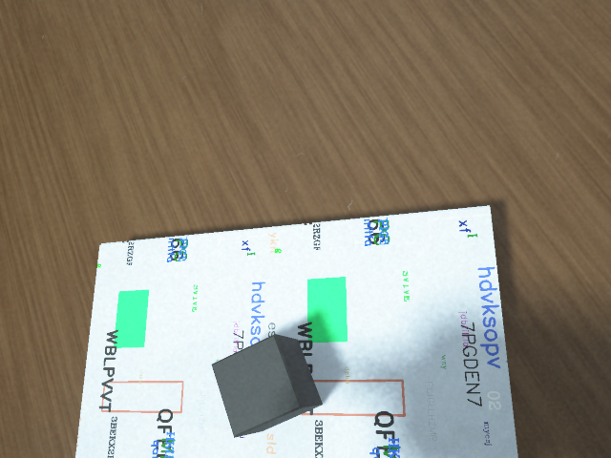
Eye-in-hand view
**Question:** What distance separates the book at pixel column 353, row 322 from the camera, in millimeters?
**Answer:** Looks like 200 mm.

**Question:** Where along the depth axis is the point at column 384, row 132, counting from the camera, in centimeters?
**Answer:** I'd estimate 23.7 cm.

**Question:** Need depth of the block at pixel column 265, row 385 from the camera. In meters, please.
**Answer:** Roughly 0.177 m from the viewpoint.

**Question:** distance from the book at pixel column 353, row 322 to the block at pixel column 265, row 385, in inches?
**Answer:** I get 1.7 in.

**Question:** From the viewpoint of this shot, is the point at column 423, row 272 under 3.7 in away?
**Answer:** nope

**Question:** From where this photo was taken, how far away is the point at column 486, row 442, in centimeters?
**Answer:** Close to 17.5 cm.

